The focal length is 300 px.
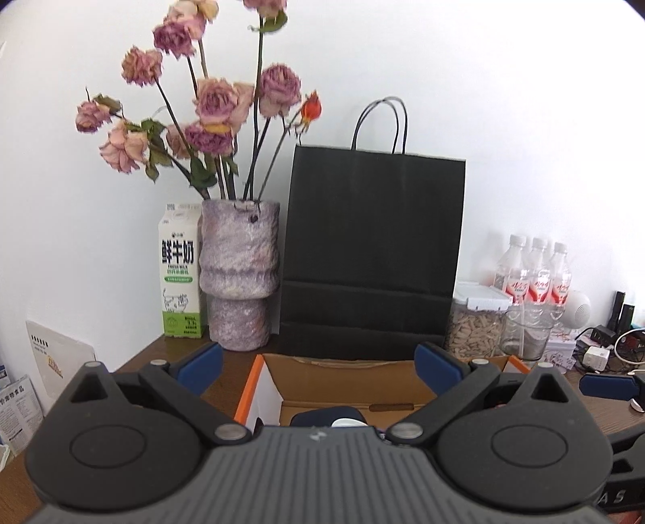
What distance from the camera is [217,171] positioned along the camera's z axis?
1.308 ft

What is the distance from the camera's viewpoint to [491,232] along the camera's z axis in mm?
506

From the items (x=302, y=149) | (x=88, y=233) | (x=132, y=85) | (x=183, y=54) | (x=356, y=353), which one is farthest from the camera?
(x=88, y=233)

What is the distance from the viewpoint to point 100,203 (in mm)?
566

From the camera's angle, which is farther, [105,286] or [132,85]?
[105,286]

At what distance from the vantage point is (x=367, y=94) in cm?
47.8

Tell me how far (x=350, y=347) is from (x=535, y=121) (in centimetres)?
58.7

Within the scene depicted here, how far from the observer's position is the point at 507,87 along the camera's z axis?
441mm

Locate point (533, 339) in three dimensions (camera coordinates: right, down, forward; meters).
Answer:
(0.359, 0.115, 0.401)

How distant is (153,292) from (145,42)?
61.5cm

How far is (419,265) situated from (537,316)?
12.03 inches

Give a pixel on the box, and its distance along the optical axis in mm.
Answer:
[258, 379], 288 mm

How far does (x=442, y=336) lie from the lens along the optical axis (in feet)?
1.407

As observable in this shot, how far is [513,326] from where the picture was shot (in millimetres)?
407

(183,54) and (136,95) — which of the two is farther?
(136,95)

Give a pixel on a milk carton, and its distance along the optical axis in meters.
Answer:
(179, 274), 0.472 meters

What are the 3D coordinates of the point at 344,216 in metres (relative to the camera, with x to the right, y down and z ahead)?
(0.035, -0.077, 0.421)

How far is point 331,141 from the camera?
50.1cm

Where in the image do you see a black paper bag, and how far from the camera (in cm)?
(371, 250), 42.4 cm

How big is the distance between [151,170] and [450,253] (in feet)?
1.471
